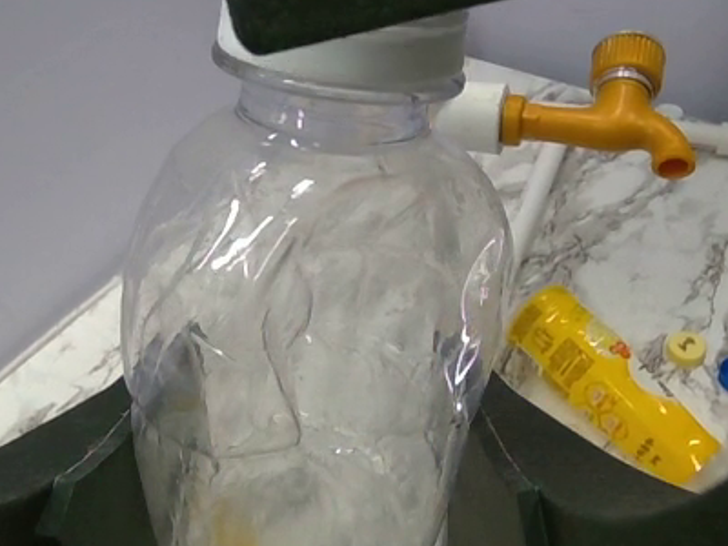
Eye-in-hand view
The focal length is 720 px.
how far away is the spot at [492, 439] from the camera in this shot
(in mm) 88 millimeters.
i need the depth for the spot at [696, 192]
(in mm) 731 millimeters.
Need to know the nearer one: the spot at [603, 339] or the spot at [157, 523]. The spot at [157, 523].
How far apart, point to point, are the spot at [121, 210] and the spot at [446, 483], in mm? 729 millimeters.
